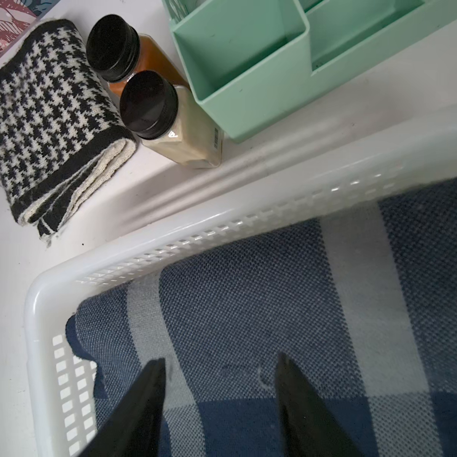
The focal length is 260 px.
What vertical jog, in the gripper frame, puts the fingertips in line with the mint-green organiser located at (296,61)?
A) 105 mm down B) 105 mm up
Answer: B
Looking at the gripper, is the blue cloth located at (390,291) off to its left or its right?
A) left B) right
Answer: B
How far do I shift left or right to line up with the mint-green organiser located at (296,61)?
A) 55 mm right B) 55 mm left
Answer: A
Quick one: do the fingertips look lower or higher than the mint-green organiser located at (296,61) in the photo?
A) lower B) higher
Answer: A
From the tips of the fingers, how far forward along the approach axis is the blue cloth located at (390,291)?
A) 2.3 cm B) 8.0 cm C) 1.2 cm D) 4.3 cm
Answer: D
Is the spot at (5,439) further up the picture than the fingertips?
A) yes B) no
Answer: B
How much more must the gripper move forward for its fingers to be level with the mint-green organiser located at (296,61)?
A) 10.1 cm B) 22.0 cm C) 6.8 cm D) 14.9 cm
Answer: D
